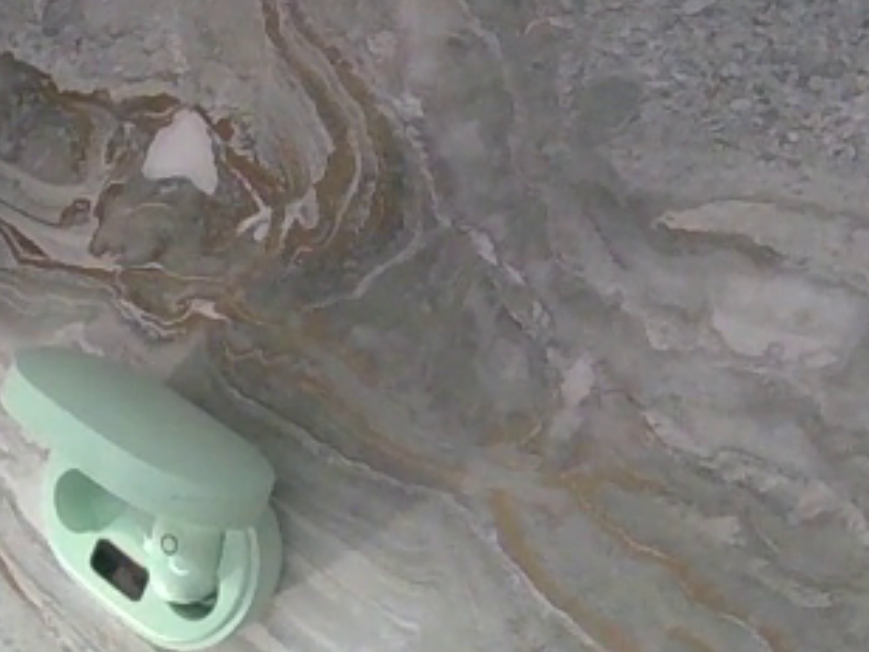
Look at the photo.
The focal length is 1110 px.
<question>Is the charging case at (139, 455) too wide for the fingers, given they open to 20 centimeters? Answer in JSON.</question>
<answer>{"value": false}</answer>
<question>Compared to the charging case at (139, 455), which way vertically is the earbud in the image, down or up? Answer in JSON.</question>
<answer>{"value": "down"}</answer>
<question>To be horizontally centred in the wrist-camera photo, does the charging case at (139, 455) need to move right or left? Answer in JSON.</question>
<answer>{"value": "right"}</answer>
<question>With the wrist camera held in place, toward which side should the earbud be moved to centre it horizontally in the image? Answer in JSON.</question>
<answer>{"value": "right"}</answer>
